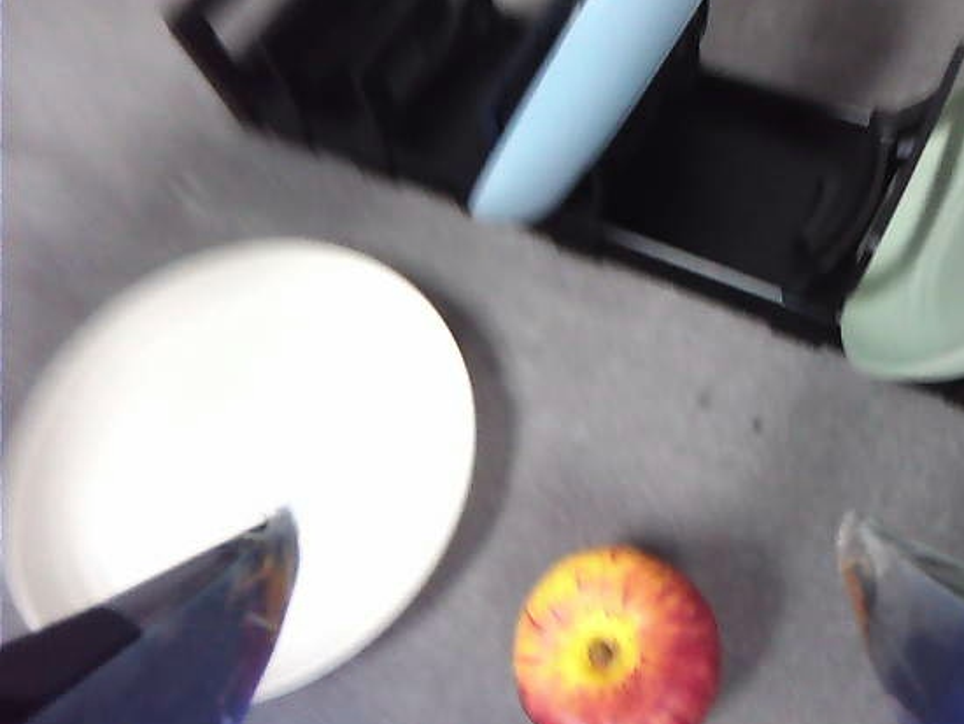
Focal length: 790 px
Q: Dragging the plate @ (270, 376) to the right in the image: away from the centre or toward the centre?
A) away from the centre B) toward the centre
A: B
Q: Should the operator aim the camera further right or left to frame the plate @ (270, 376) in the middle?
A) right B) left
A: B
